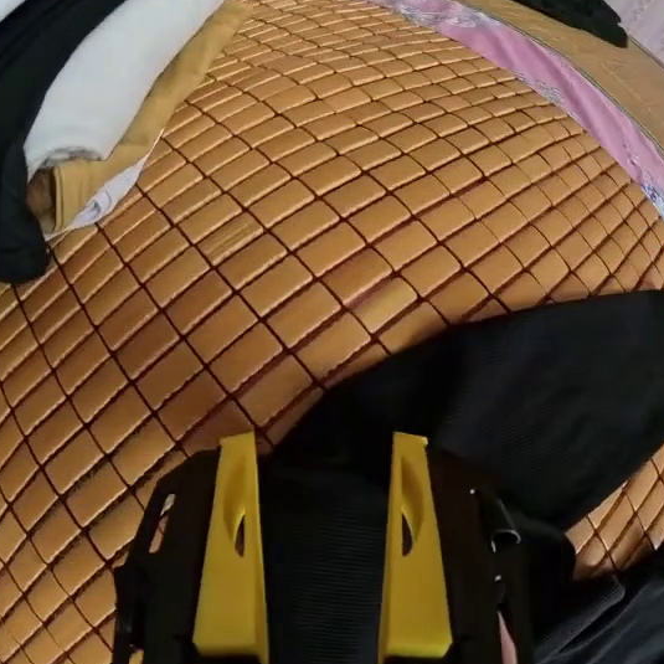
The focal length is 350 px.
From the look of it, the point at (x=572, y=349) is 22.3 cm from the camera.
From the look of it, the point at (x=279, y=237) is 23.6 cm from the camera.
From the look of it, the point at (x=217, y=217) is 24.1 cm from the camera.
From the look of it, the point at (x=209, y=400) is 19.6 cm from the camera.
From the look of it, the point at (x=495, y=366) is 20.8 cm from the camera.
